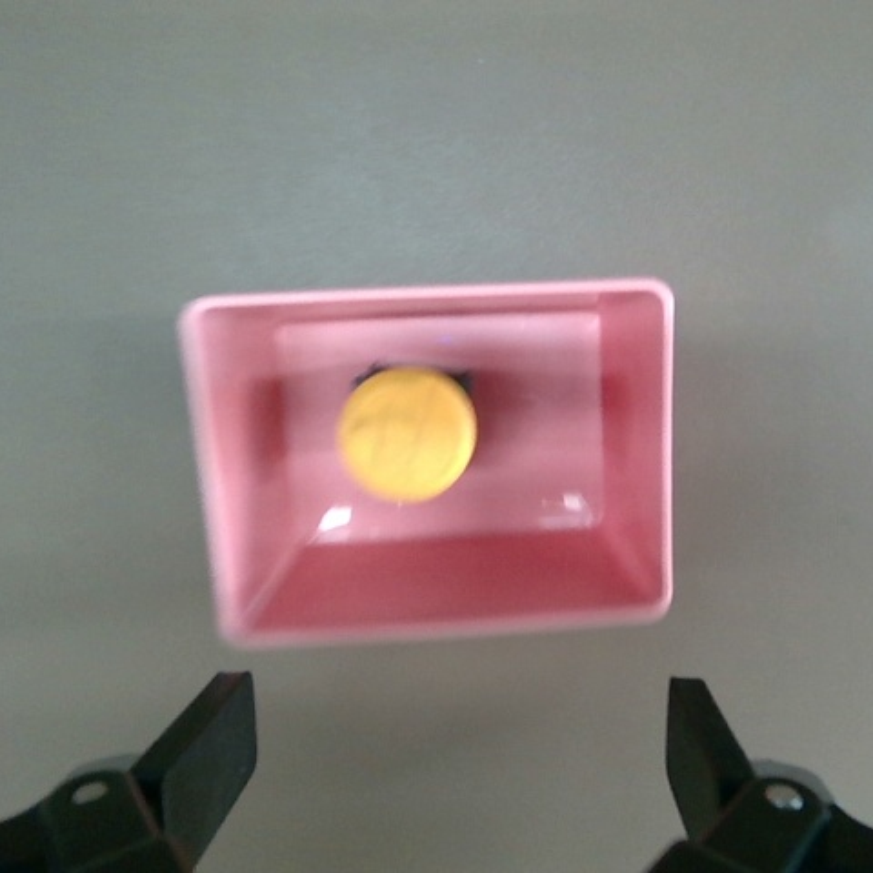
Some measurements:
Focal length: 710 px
1. If I want the fingers aimed exactly at the yellow button @ (406, 435), how do I shift them without going forward, in centimeters?
Left 2.0cm, up 5.5cm
2. Along the line the hand is pointing, how far ahead of the fingertips does the yellow button @ (406, 435) lie, in centimeters?
5.0cm
